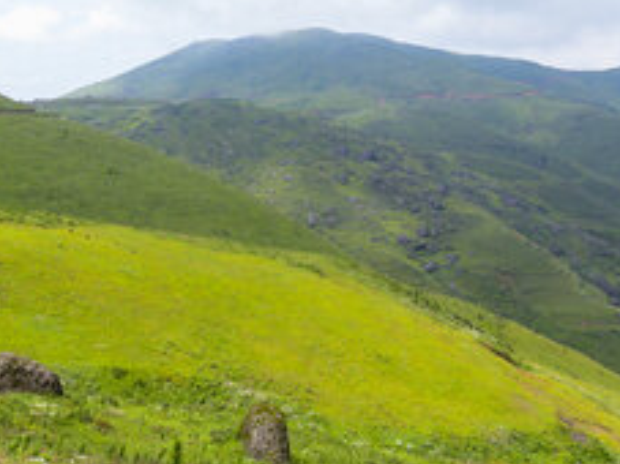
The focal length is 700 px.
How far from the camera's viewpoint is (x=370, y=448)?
119 ft

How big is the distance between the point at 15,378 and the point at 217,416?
10.7 meters

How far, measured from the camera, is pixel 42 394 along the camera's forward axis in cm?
3103

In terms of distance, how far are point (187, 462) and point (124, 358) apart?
22399 mm

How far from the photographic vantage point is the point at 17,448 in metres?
20.5

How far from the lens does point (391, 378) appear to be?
169 ft

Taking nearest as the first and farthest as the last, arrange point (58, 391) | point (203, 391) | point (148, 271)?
point (58, 391), point (203, 391), point (148, 271)

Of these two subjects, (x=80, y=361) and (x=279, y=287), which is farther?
(x=279, y=287)

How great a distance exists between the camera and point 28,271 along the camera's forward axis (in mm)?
53185

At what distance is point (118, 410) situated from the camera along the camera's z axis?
111 feet

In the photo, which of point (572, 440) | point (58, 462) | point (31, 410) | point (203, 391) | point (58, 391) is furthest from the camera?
point (572, 440)

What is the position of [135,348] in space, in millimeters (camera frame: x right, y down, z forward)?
(-11617, 7436, 45785)

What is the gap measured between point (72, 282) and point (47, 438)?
31.9m

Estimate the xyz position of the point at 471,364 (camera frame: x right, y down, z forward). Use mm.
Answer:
(12681, 10438, 59418)

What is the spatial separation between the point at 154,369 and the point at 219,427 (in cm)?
1118

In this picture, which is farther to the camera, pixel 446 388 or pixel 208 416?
pixel 446 388

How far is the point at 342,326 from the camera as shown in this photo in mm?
60143

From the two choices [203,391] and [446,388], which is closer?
[203,391]

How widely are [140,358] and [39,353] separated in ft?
20.2

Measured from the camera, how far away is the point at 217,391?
42.0 m

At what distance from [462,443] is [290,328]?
58.6 feet

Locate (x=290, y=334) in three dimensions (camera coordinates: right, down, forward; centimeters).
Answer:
(-179, 775, 5550)

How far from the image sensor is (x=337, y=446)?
35.0m
